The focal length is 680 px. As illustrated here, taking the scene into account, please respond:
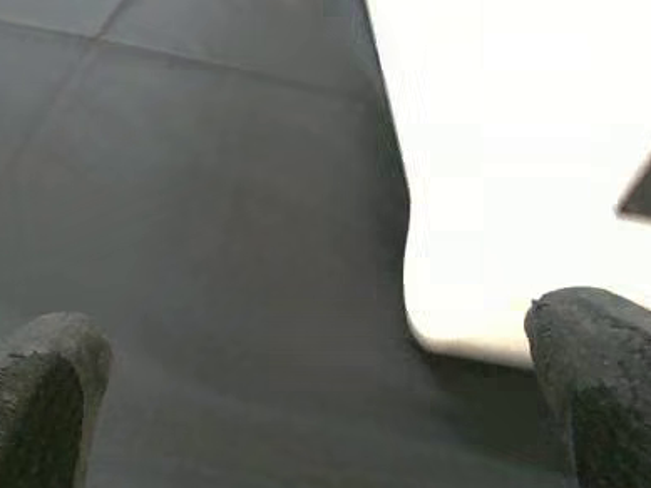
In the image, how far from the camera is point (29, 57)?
0.364 meters

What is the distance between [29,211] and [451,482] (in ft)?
0.655

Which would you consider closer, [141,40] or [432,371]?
[432,371]

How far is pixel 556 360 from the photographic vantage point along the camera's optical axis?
0.092 meters

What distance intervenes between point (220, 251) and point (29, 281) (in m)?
0.077

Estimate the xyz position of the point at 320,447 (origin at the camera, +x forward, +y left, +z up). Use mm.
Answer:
(233, 2, -69)

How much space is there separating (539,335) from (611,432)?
2.2cm

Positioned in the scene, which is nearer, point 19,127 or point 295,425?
point 295,425

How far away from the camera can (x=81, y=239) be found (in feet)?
0.915

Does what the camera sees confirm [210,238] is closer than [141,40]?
Yes

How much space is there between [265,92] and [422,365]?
184 mm

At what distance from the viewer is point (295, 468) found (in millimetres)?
226

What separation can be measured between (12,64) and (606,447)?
36.2 centimetres

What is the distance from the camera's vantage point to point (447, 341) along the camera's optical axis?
0.861 feet

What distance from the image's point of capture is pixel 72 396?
0.266 feet

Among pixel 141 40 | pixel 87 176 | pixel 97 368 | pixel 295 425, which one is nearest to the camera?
pixel 97 368

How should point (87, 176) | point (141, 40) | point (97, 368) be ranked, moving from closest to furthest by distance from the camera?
point (97, 368) → point (87, 176) → point (141, 40)

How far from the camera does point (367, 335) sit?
0.877 ft

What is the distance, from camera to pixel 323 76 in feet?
1.290

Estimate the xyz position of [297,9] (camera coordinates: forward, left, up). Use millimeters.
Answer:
(445, 18, 151)

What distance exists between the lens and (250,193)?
1.032 feet

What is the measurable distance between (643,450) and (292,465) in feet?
0.552

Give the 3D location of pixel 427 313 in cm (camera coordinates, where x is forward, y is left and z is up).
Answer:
(26.3, -3.9, -2.7)
